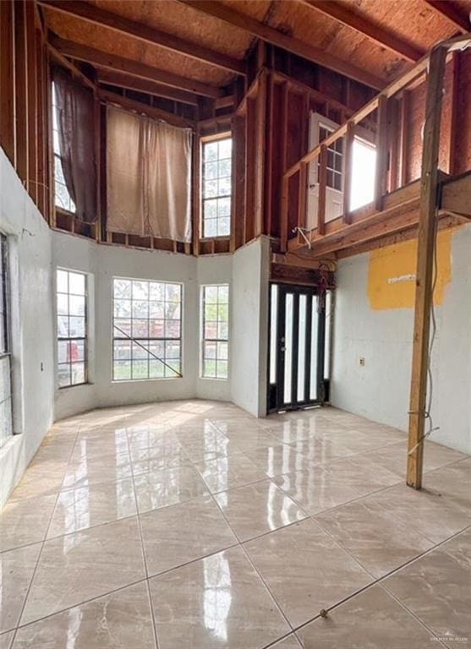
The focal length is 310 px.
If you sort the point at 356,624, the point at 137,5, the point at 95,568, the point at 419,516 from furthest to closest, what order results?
the point at 137,5
the point at 419,516
the point at 95,568
the point at 356,624

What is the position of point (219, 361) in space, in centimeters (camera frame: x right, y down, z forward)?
(-30, 68, 570)

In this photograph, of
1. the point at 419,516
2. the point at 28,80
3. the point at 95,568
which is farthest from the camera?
the point at 28,80

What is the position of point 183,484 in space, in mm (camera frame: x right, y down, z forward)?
(-455, 1414, 2699)

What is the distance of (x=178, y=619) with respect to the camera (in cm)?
145

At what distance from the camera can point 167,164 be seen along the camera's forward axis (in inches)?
213

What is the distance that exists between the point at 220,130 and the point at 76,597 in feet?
20.6

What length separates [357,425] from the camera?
4379mm

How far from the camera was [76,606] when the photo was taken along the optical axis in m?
1.51

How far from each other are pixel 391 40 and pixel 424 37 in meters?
0.45

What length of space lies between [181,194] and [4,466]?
477 cm

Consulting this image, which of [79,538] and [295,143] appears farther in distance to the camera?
[295,143]

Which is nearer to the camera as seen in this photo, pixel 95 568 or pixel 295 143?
pixel 95 568

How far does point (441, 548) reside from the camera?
1.94 m

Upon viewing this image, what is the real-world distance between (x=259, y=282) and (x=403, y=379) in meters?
2.43

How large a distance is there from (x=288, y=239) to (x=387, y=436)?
10.3 ft

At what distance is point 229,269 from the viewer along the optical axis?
552 cm

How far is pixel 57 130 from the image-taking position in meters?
4.45

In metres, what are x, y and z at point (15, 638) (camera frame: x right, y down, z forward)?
(-0.98, 1.40, 1.36)

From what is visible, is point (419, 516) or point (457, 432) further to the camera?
point (457, 432)

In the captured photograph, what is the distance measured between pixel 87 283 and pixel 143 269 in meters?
0.93

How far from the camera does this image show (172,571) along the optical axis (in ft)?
5.70

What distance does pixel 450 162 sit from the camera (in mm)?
4051
